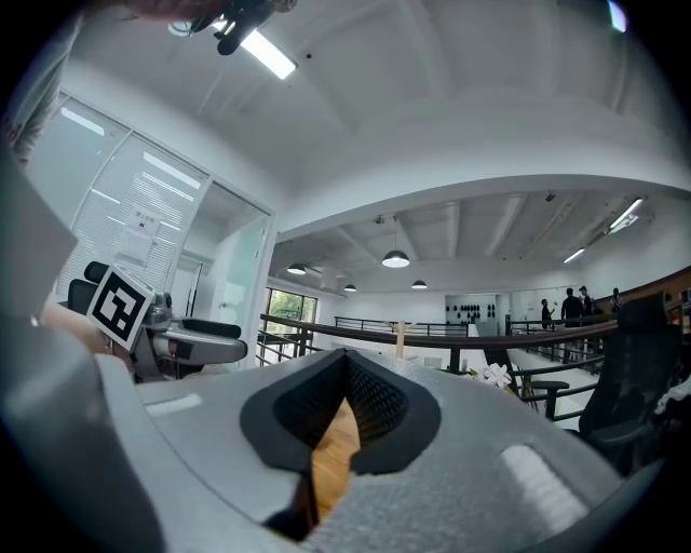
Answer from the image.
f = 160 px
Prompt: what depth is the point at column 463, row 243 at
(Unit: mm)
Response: It's 4758 mm away.

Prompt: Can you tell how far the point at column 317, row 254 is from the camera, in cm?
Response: The depth is 619.3 cm.

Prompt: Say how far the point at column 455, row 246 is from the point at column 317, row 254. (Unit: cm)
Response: Roughly 494.0 cm.

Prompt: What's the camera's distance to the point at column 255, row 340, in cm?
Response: It's about 173.4 cm away.

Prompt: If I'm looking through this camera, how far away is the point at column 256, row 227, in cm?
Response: Approximately 200.6 cm.

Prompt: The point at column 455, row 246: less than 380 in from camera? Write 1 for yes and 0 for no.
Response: 1

